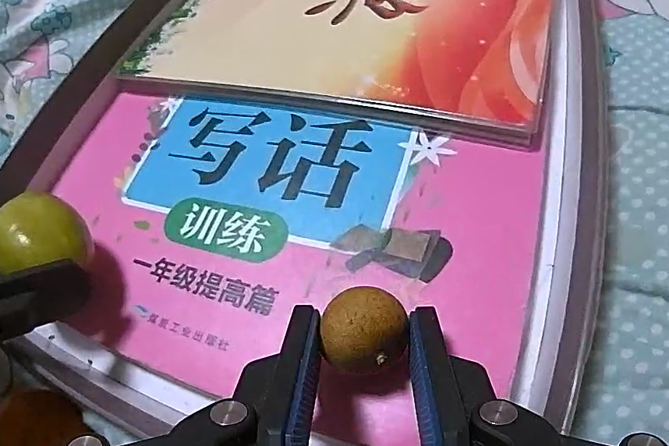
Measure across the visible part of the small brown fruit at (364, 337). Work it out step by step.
Real span ≈ 2.1 cm
Opposite edges: (364, 286), (364, 373)
Span in the image = 373 - 286 = 87 px
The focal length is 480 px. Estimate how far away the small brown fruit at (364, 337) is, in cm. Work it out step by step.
Depth = focal length * real span / span in the image = 480 * 2.1 / 87 = 11.6 cm
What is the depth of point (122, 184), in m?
0.189
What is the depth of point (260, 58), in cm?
20.4
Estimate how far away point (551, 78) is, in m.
0.174
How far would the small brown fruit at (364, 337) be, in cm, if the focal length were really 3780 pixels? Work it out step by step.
Depth = focal length * real span / span in the image = 3780 * 2.1 / 87 = 91.2 cm
